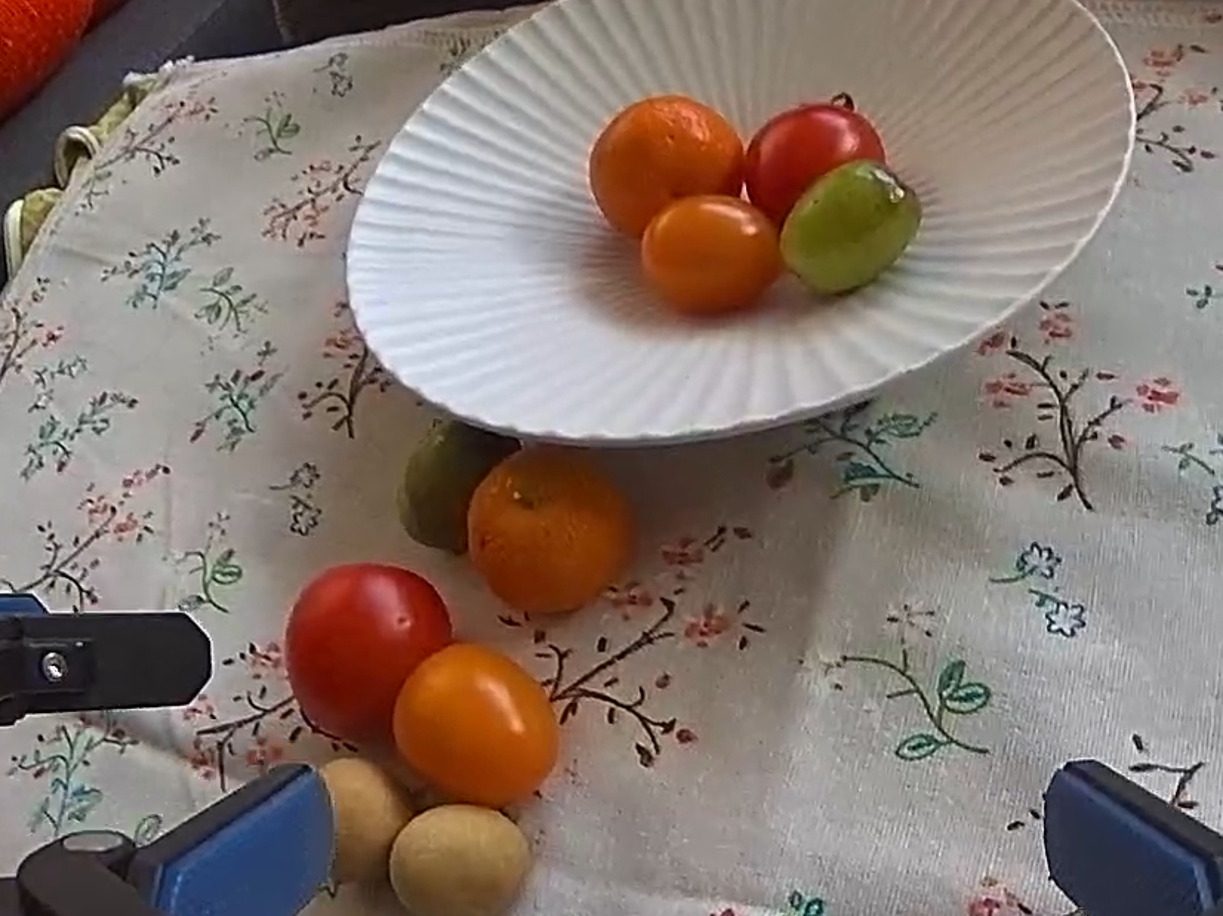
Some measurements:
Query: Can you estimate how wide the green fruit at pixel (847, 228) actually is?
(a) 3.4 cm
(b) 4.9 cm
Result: a
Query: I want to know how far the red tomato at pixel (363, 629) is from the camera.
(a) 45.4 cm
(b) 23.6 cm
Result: b
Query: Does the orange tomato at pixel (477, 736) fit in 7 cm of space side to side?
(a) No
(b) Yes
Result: b
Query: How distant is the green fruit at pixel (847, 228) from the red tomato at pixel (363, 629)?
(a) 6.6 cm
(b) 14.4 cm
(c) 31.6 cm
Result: b
